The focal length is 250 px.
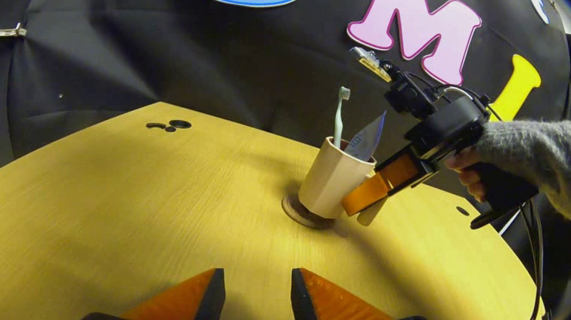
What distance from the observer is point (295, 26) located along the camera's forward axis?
1.549 ft

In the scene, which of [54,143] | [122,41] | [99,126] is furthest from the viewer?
[122,41]

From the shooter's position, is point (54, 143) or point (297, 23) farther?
point (297, 23)

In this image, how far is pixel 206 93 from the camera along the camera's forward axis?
594mm

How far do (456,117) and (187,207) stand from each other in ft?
1.087

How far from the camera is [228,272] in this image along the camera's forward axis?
0.691ft

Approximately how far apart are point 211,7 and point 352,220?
0.593m

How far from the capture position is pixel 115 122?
1.384 feet

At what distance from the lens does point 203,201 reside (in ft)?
0.997

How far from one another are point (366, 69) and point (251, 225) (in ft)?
1.569

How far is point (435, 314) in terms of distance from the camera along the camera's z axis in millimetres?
209

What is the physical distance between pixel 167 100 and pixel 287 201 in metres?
0.483

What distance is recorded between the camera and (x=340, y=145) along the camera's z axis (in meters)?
0.343

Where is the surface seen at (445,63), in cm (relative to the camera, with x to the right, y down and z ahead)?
(42.8, -29.0, 49.0)

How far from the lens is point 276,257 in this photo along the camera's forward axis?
25.3 centimetres

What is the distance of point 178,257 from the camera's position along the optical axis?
20.4cm

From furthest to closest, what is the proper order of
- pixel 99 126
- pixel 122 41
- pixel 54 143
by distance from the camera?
pixel 122 41 > pixel 99 126 > pixel 54 143

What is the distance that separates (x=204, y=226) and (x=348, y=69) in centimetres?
49.5

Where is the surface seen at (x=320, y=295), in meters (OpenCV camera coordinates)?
(0.020, 0.080, 0.108)

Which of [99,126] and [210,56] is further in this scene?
[210,56]

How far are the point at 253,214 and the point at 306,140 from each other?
38.6 centimetres

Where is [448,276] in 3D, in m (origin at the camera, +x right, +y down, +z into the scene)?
(0.280, 0.216, 0.293)
